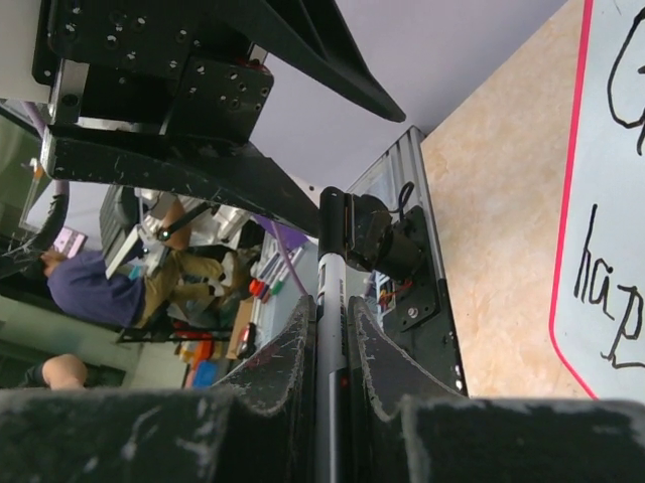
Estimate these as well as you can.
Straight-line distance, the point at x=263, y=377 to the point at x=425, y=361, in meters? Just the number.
0.477
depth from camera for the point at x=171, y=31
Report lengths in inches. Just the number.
6.9
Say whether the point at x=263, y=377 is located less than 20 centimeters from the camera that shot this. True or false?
true
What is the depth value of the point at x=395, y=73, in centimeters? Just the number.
73.8
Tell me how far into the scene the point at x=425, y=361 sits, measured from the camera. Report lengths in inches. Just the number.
20.5
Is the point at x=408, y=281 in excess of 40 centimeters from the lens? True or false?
true
